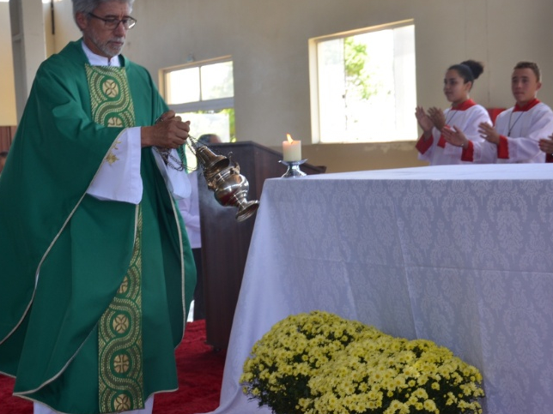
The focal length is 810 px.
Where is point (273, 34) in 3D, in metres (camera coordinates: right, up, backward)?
(-0.04, 2.01, -9.43)

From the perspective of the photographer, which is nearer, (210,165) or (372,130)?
(210,165)

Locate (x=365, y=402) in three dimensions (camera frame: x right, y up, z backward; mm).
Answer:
(218, -479, -2009)

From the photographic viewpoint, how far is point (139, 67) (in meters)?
2.80

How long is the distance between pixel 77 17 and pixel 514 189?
150 centimetres

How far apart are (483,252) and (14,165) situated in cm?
151

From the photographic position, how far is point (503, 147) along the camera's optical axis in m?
4.76

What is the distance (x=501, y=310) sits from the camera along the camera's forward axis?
6.62ft

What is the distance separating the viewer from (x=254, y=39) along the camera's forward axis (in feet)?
32.0

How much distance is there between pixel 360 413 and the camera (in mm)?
2022

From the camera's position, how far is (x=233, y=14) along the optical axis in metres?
10.1

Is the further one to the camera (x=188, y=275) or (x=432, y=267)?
(x=188, y=275)

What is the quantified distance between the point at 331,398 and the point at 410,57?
6275 millimetres

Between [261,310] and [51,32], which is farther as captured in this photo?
[51,32]

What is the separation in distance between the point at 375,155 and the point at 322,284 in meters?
5.73

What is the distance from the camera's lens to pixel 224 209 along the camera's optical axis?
146 inches

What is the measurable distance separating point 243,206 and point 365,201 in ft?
1.21

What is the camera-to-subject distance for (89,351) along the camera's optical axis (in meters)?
2.51

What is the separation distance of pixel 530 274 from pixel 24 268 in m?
1.59

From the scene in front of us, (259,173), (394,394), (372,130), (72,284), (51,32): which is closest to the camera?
(394,394)

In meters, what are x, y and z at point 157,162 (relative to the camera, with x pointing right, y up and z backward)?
(-0.39, 0.15, -2.68)

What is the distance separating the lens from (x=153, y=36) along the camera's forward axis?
38.3 ft

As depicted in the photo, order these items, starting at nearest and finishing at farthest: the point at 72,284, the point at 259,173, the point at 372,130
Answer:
the point at 72,284, the point at 259,173, the point at 372,130
